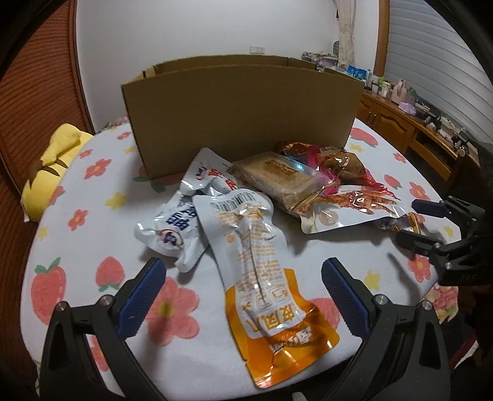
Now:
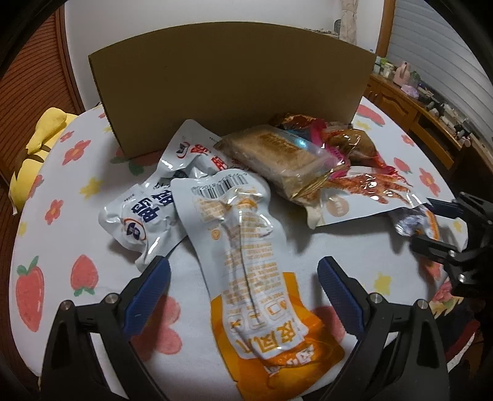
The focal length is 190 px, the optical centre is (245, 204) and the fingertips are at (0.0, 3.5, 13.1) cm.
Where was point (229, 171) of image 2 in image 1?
[239, 190]
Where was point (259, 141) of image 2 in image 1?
[264, 166]
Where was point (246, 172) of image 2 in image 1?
[253, 191]
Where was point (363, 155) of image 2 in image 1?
[352, 175]
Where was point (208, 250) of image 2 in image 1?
[224, 251]
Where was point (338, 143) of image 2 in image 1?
[330, 166]
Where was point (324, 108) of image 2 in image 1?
[321, 135]
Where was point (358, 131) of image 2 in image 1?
[349, 154]
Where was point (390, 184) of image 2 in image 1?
[377, 198]
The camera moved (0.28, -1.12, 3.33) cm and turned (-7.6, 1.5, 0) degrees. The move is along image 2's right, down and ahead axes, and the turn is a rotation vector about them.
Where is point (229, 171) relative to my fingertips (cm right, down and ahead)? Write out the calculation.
Match in image 1: (239, 190)
Lens distortion: small
Without the rotation = (239, 190) rotated by (7.6, -1.5, 0) degrees = (234, 164)
Parallax in y = 164 − 171 = -7 px, too small to triangulate
Estimated depth ≈ 13.9 cm
Right of the camera = (x − centre x) × depth / focal length = (229 − 245) × 13.9 / 190 = -1.2 cm
Down from the camera = (y − centre y) × depth / focal length = (171 − 204) × 13.9 / 190 = -2.4 cm
From the fingertips = (right, down, depth) − fingertips = (-1.2, -2.4, 13.9) − (0.0, 3.5, 13.1) = (-1.2, -5.9, 0.8) cm
Is that point where the fingertips would close? no
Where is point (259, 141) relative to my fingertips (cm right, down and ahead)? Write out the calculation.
Match in image 1: (264, 166)
Lens distortion: small
Without the rotation = (264, 166) rotated by (7.6, -1.5, 0) degrees = (260, 139)
Parallax in y = 139 − 141 = -2 px, too small to triangulate
Estimated depth ≈ 14.9 cm
Right of the camera ≈ 1.2 cm
Down from the camera ≈ -5.2 cm
From the fingertips = (right, down, depth) − fingertips = (1.2, -5.2, 14.9) − (0.0, 3.5, 13.1) = (1.2, -8.7, 1.8) cm
Is that point where the fingertips would close? no
